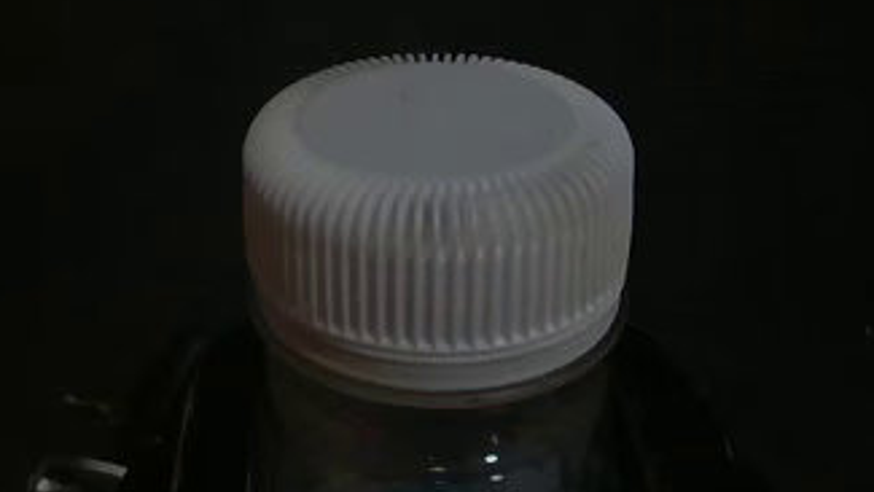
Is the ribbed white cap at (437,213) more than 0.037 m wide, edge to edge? no
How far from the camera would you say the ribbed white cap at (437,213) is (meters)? Roughly 0.068 m.
